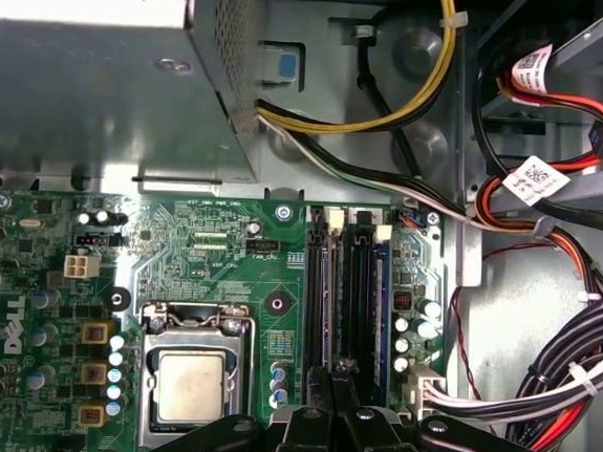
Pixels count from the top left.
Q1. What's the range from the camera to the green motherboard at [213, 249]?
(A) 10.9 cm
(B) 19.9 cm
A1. B

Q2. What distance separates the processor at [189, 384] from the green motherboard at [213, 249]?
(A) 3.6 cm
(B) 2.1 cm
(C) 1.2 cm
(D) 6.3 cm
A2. D

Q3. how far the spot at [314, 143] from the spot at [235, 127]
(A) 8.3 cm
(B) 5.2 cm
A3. A

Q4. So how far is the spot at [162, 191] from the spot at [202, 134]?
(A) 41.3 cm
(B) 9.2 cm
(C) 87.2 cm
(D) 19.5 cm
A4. B

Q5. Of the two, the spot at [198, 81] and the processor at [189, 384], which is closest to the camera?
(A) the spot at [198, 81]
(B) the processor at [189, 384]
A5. A

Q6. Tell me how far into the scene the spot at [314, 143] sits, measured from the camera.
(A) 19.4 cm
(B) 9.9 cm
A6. A

